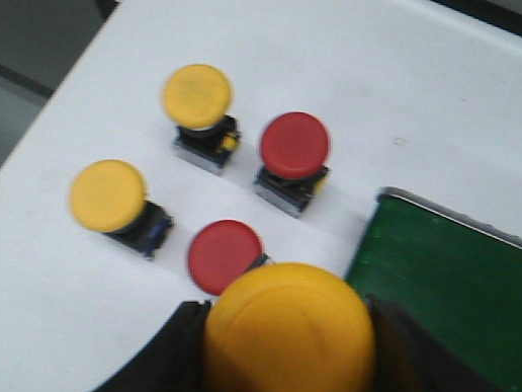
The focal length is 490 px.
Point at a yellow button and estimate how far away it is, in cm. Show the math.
Location: (107, 191)
Edges: (70, 196), (145, 196)
Span in the image = 145 − 70 = 75 px
Real span ≈ 3.6 cm
Depth = focal length × real span / span in the image = 490 × 3.6 / 75 = 23.5 cm
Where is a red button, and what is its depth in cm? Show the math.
Location: (294, 149)
Edges: (261, 145), (329, 145)
Span in the image = 329 − 261 = 68 px
Real span ≈ 3.6 cm
Depth = focal length × real span / span in the image = 490 × 3.6 / 68 = 25.9 cm
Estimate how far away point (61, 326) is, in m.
0.303
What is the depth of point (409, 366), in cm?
9.1
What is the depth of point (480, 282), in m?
0.246
